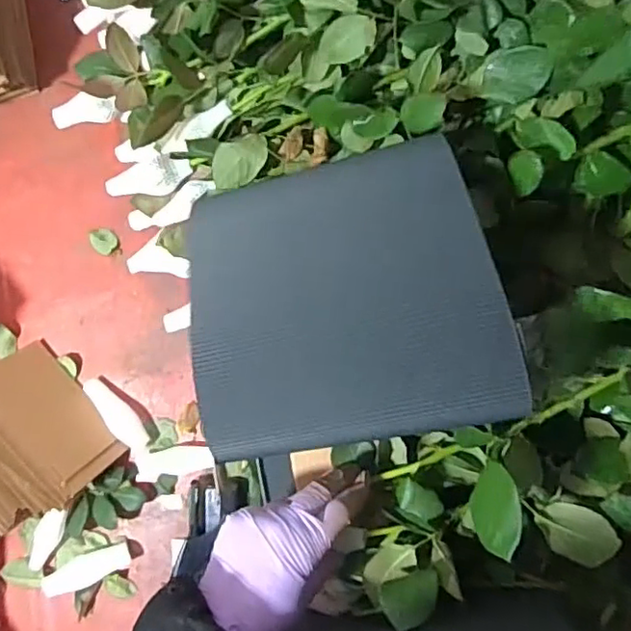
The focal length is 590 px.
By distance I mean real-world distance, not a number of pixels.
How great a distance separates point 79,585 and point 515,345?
0.480m

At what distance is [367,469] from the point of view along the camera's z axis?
1.614 feet

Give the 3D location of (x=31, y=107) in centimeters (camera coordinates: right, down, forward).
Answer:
(-31.4, -22.9, 61.8)

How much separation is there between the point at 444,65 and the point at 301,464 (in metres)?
0.370

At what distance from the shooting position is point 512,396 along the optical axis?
0.387 m

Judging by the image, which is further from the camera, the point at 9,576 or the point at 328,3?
the point at 9,576

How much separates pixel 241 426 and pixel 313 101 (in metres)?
0.296

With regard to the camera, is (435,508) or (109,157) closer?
(435,508)

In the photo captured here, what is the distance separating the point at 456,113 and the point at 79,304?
0.422 m

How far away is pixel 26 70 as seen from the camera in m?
0.602

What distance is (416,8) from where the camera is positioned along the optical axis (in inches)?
19.22

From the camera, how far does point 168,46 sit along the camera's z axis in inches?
20.46

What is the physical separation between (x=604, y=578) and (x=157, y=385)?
16.64 inches

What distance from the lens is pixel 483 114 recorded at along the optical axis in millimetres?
532

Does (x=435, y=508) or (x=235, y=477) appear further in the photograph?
(x=235, y=477)

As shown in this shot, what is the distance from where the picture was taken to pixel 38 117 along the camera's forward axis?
0.620 metres

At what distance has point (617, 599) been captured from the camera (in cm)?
48.5

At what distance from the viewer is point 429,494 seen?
0.467 metres

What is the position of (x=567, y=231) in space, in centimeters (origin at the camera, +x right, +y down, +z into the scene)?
(22.4, -7.7, 55.7)

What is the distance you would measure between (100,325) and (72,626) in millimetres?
310

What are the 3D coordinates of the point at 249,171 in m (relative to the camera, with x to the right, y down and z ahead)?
(-0.062, -0.131, 0.529)
